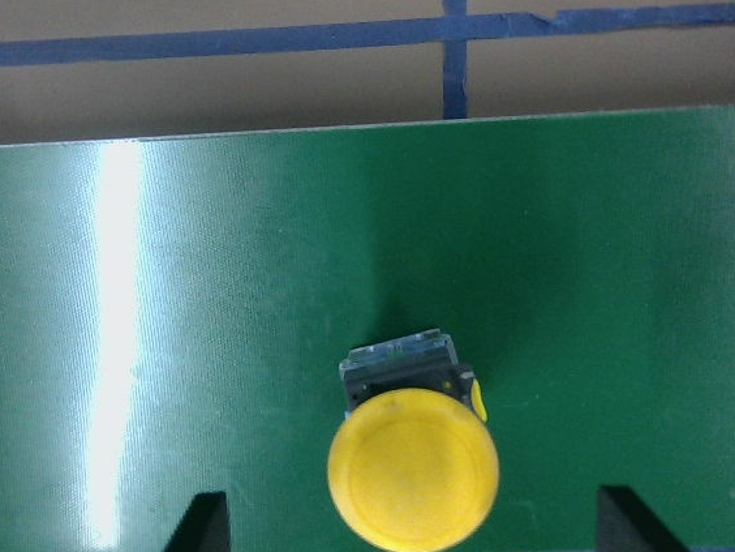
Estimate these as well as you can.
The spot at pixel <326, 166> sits 0.197 metres from the camera.
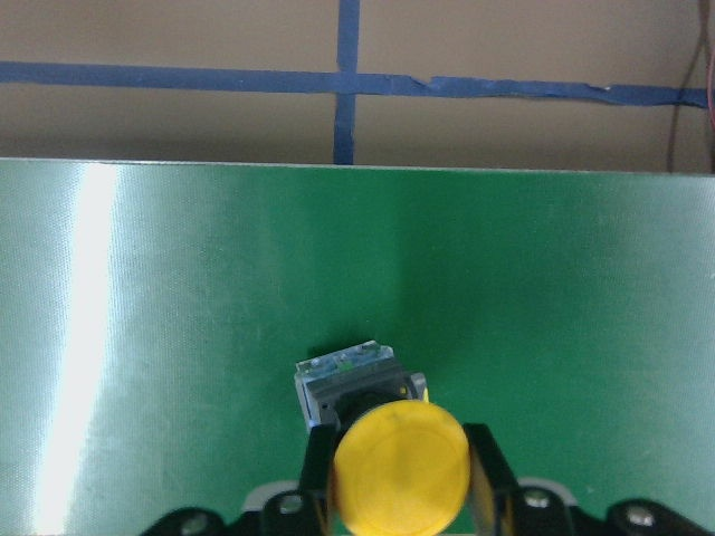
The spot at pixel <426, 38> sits 0.254 metres from the camera.
